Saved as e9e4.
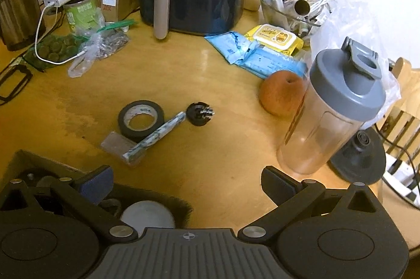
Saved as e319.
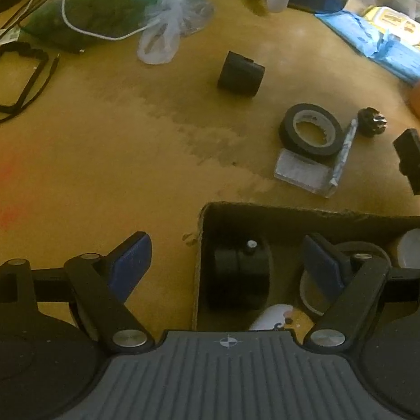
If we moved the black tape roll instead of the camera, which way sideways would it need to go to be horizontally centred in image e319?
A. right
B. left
B

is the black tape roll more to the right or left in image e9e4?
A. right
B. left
B

